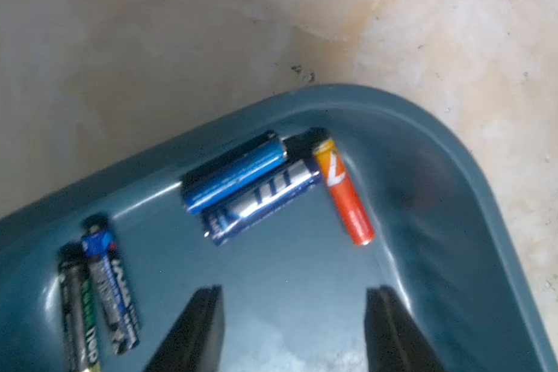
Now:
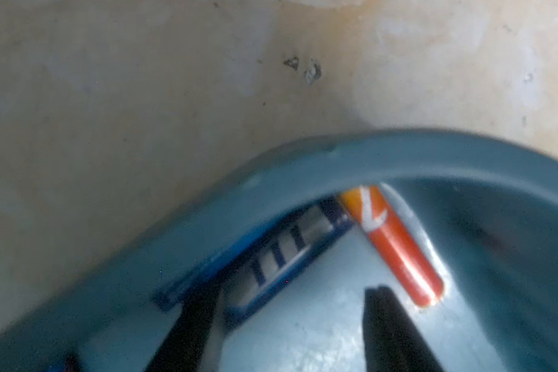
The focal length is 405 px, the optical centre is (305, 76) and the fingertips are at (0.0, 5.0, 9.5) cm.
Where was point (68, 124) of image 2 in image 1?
[143, 79]
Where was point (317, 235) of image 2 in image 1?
[299, 180]
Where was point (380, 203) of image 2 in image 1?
[340, 168]
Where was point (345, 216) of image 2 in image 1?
[317, 171]
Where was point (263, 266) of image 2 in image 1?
[262, 192]
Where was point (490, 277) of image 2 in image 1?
[407, 236]
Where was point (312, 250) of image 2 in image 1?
[294, 190]
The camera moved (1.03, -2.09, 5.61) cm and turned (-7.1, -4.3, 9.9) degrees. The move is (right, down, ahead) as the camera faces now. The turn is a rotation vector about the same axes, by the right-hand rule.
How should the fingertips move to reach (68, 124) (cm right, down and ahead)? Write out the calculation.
In image 1: (143, 79)
Lens distortion: small
With the camera's turn undone = (143, 79) rotated by (7.1, 4.3, -9.9) degrees = (175, 54)
Parallax in x = 175 - 68 = 107 px
Pixels from centre = 175 - 305 = -130 px
Depth = (focal length × move right - pixels from centre × move ahead) / parallax = (405 × 1.03 - (-130) × 5.61) / 107 = (417.15 - (-729.3)) / 107 = 1146.45 / 107 = 10.7 cm
Right of the camera = (x - centre x) × depth / focal length = (68 - 305) × 10.7 / 405 = -6.3 cm
Down from the camera = (y - centre y) × depth / focal length = (124 - 76) × 10.7 / 405 = 1.3 cm
Offset = (right, down, depth) - fingertips = (-6.3, 1.3, 10.7) - (0.0, 5.0, 9.5) = (-6.3, -3.7, 1.2) cm
Is that point where the fingertips would close? no
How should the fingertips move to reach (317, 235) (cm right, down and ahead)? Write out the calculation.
In image 1: (299, 180)
Lens distortion: small
With the camera's turn undone = (299, 180) rotated by (7.1, 4.3, -9.9) degrees = (342, 125)
Parallax in y = 125 - 235 = -110 px
Pixels from centre = 125 - 76 = 49 px
Depth = (focal length × move down - pixels from centre × move ahead) / parallax = (405 × (-2.09) - 49 × 5.61) / (-110) = (-846.45 - 274.89) / (-110) = -1121.34 / (-110) = 10.2 cm
Right of the camera ≈ 0.3 cm
Down from the camera ≈ 3.7 cm
Offset = (right, down, depth) - fingertips = (0.3, 3.7, 10.2) - (0.0, 5.0, 9.5) = (0.3, -1.3, 0.7) cm
Is that point where the fingertips would close? maybe
